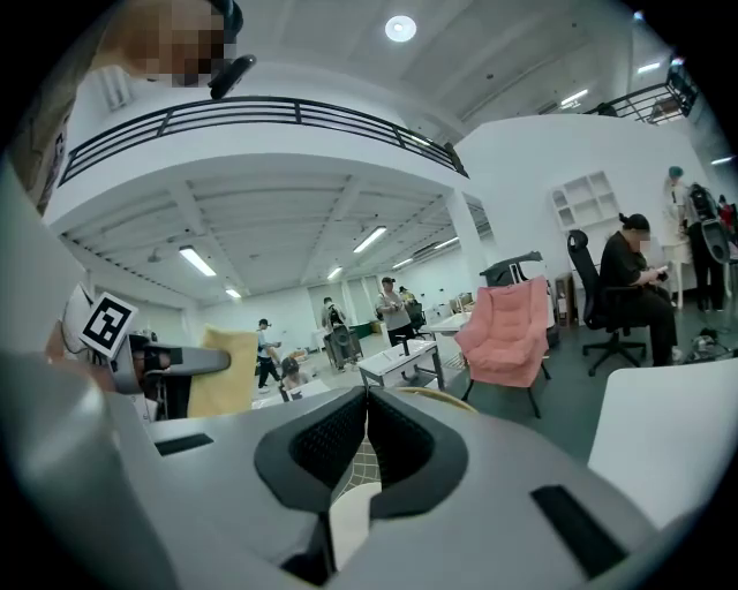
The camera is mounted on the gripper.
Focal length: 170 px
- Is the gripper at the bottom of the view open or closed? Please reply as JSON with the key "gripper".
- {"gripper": "closed"}
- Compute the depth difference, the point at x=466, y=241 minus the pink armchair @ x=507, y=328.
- The gap is 117 centimeters.
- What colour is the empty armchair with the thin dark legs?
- The armchair is pink.
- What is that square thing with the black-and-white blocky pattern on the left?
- A fiducial marker
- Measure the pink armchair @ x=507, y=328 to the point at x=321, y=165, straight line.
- Looks like 223 centimeters.
